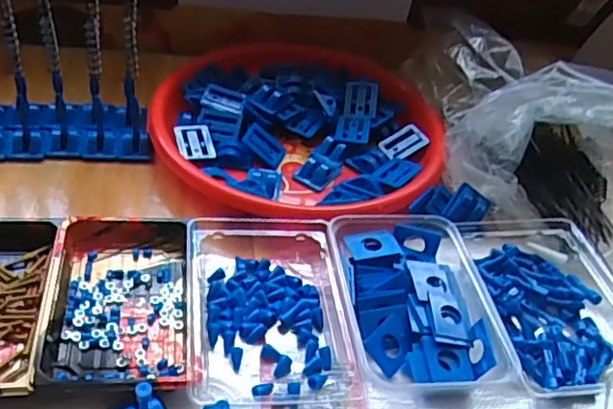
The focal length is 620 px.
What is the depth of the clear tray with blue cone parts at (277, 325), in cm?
47.2
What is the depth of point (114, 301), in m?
0.455
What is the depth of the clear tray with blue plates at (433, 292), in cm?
48.5
